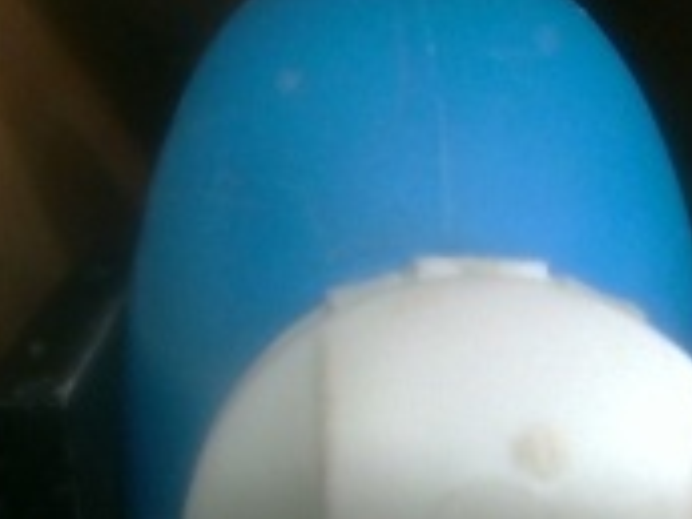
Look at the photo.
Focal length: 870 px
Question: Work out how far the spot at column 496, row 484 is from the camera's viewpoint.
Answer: around 5.5 centimeters

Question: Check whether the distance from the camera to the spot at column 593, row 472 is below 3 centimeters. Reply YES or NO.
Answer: NO

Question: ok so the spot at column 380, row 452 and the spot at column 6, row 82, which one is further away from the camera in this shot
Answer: the spot at column 6, row 82

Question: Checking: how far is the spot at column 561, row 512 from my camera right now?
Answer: around 5.5 centimeters

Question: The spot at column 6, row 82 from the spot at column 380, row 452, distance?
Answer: around 7.2 centimeters

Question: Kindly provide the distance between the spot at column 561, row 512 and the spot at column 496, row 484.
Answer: around 0.4 centimeters

